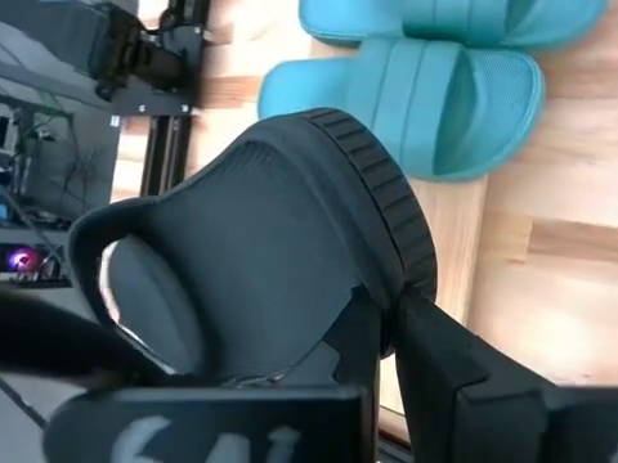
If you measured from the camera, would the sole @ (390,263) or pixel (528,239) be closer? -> the sole @ (390,263)
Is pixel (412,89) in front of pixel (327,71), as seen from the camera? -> yes
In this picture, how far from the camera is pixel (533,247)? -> 32.0 cm
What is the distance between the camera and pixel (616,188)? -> 28.7 cm
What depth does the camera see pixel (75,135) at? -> 214.9 cm
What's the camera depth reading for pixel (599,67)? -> 29.8 cm
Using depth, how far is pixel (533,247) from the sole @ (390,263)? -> 27.0 cm
